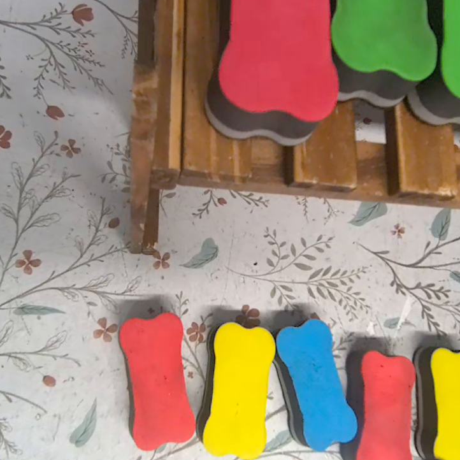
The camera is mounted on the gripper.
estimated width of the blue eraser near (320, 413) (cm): 3.5
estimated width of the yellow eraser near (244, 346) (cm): 3.4
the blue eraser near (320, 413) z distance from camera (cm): 26.1
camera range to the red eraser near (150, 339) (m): 0.251
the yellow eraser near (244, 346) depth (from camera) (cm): 26.1
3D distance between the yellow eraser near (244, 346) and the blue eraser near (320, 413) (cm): 6.0
